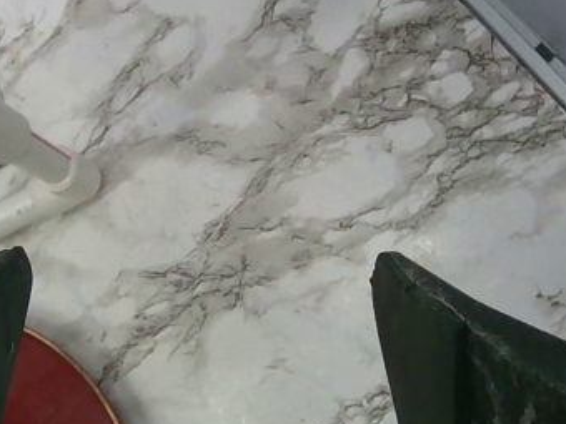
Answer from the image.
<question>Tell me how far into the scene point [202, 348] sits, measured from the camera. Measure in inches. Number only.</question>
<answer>17.6</answer>
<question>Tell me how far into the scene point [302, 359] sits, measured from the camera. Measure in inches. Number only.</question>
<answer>17.1</answer>
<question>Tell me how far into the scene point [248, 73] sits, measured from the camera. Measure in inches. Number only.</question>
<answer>18.9</answer>
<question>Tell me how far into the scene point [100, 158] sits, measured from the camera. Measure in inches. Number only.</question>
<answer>19.2</answer>
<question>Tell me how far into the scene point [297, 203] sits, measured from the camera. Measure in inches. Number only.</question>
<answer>17.9</answer>
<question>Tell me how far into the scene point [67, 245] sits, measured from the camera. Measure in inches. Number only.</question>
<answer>18.8</answer>
